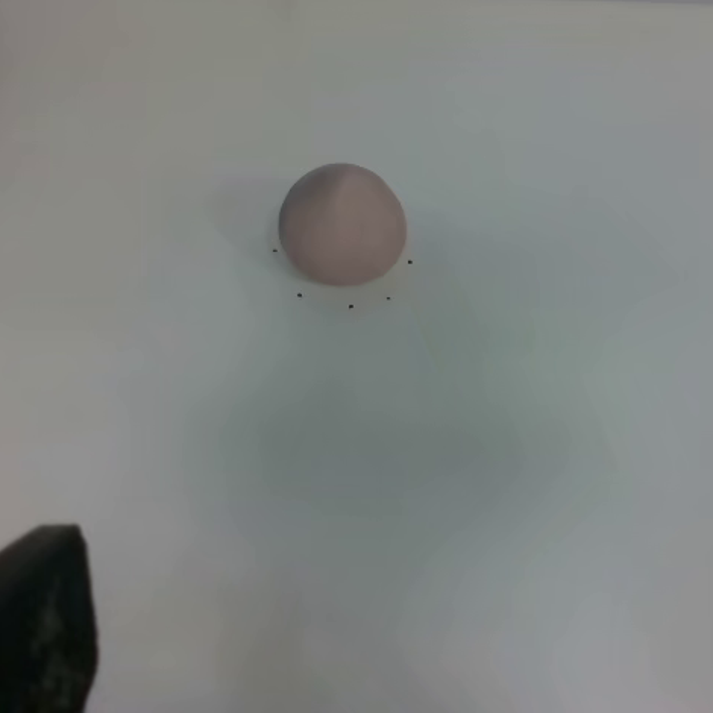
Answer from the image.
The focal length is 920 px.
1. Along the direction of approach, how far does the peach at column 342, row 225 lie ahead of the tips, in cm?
35.9 centimeters
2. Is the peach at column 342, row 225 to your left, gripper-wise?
yes
